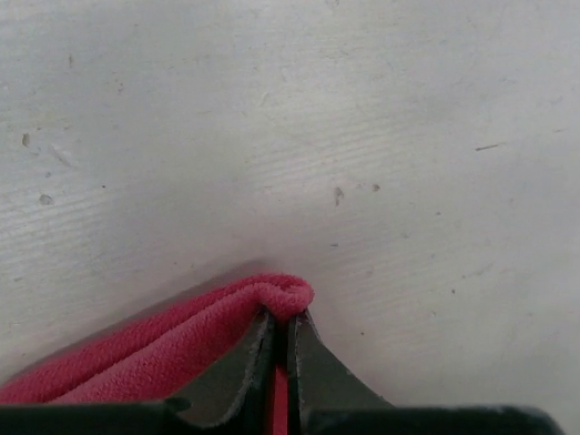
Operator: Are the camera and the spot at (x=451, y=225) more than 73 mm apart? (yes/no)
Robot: Yes
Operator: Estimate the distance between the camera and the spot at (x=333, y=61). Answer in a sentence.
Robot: That's 142 mm.
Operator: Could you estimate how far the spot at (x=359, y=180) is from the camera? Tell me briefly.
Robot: Around 161 mm.
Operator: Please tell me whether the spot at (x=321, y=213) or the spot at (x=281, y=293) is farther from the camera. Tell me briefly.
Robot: Probably the spot at (x=321, y=213).
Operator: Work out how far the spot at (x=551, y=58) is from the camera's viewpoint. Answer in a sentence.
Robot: It's about 159 mm away.
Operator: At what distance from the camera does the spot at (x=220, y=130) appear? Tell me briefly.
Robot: Roughly 143 mm from the viewpoint.
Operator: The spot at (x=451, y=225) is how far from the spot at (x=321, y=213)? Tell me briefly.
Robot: Just about 59 mm.
